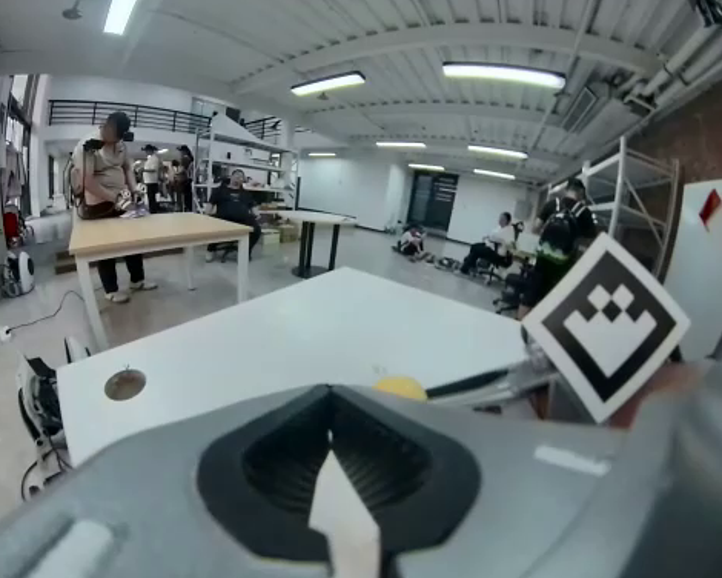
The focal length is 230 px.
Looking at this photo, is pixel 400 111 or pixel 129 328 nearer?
pixel 129 328

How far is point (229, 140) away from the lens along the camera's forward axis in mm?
2781

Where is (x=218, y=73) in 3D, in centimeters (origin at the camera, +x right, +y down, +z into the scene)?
(-191.9, -314.9, 213.6)

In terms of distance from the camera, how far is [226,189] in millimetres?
2470

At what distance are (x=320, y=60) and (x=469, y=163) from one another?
4.407 metres

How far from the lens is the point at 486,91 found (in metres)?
2.369

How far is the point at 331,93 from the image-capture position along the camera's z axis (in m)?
3.017

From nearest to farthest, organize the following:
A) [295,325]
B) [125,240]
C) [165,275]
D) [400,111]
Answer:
[295,325] → [125,240] → [165,275] → [400,111]

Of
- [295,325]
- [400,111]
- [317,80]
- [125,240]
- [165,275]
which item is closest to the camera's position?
[295,325]

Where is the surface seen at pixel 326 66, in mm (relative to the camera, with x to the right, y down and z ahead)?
(-313, -2752, 2144)

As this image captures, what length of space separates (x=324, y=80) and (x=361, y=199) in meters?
3.144

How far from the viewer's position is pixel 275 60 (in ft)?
6.638

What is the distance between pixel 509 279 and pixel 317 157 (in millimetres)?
4802

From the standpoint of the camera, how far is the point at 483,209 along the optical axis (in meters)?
5.450

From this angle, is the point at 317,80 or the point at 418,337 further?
the point at 317,80

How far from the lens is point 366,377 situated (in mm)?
358

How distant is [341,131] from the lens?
15.217 ft

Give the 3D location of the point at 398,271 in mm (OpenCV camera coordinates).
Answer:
(553, -255, 3405)

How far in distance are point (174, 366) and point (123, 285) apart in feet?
7.192

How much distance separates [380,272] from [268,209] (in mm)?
2189

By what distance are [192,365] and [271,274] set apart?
7.684 ft

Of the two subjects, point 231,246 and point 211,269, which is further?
point 231,246

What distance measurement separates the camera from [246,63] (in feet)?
6.581
